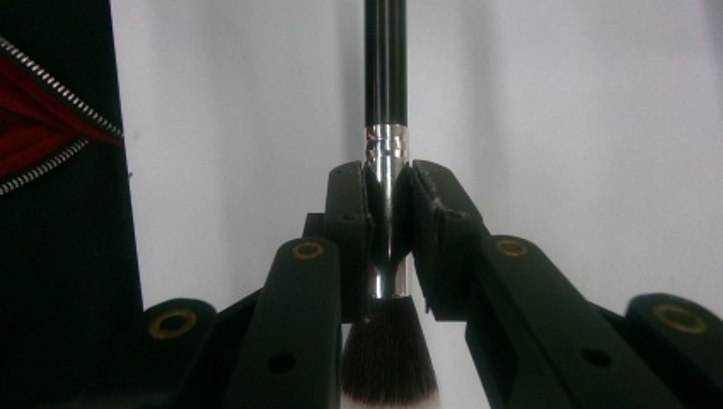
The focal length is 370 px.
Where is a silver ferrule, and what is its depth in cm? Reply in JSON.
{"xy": [387, 135], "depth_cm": 9.0}
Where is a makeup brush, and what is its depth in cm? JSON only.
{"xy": [387, 370], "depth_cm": 8.2}
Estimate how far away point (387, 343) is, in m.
0.084
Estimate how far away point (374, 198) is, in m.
0.090
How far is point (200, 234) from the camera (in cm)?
17.8
